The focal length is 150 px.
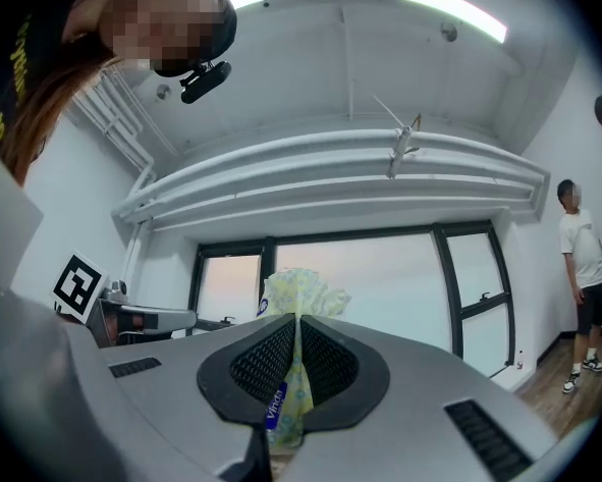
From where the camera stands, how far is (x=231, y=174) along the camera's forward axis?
107.1 centimetres

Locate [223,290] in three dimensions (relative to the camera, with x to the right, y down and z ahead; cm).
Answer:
(-78.9, 51.5, 143.8)

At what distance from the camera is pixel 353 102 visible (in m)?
1.429

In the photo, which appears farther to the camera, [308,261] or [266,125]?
[266,125]

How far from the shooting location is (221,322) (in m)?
1.312

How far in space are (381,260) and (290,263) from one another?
846mm

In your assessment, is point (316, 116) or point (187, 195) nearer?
point (187, 195)

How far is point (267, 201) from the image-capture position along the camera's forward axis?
1.348 meters

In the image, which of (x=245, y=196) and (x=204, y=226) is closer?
(x=245, y=196)

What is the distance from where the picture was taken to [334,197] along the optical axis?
4.119 feet

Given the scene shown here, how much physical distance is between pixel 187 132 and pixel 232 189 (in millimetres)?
1678

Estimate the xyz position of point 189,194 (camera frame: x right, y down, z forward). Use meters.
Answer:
(-0.959, -0.402, 1.123)

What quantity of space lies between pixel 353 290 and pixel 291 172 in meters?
1.076

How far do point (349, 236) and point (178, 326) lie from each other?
4.613ft

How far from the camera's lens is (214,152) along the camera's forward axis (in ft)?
5.723

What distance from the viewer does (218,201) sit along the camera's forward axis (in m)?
1.318

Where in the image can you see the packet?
[294,282]

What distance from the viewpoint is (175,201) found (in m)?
1.170
